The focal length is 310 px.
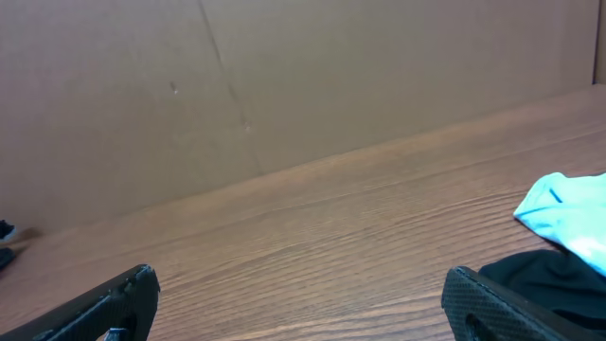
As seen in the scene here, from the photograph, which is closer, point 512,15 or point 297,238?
point 297,238

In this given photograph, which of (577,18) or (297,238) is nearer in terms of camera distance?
(297,238)

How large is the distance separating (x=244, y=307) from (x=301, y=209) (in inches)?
7.24

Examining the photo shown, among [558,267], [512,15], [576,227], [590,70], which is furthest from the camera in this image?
[590,70]

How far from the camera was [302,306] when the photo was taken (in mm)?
319

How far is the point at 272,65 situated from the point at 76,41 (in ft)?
1.12

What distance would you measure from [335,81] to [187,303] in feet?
1.43

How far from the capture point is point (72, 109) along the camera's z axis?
0.58 m

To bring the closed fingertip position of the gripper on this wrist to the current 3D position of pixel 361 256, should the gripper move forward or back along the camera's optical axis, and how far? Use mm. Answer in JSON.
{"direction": "forward", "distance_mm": 264}

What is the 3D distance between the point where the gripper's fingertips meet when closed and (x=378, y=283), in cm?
25.1

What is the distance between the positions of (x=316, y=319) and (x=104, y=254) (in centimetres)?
43.4

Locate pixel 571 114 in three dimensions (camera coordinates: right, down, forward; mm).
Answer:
(455, -92, 510)

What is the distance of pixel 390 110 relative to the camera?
0.60 meters

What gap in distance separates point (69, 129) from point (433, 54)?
0.71 metres

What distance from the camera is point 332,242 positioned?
396 mm

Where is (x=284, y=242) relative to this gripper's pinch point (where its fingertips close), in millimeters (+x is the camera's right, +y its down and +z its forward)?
(-22, 66, 330)

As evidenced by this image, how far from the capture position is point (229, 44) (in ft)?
1.77

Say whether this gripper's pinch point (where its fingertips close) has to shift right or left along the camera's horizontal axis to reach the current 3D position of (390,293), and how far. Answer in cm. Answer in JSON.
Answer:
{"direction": "right", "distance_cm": 9.0}

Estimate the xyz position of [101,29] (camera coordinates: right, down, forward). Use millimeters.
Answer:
(-340, -239, 521)

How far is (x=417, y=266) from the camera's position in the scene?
322mm

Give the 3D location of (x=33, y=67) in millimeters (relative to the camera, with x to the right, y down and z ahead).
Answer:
(-476, -181, 543)

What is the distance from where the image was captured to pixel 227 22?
525mm

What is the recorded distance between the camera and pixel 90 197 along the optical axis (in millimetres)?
659

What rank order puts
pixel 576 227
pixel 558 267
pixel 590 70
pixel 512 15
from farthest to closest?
pixel 590 70
pixel 512 15
pixel 576 227
pixel 558 267

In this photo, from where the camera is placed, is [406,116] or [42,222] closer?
[406,116]

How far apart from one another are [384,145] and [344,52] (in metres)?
0.20

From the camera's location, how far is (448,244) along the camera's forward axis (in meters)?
0.34
